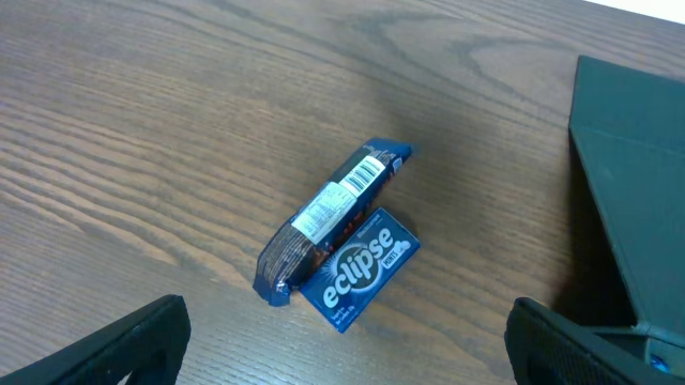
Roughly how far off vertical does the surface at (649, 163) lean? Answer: roughly 64°
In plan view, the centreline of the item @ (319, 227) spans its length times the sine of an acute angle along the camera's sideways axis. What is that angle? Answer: roughly 40°
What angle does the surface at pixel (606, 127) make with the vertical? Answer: roughly 87°
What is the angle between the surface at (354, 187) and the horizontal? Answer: roughly 3°
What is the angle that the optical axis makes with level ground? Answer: roughly 70°
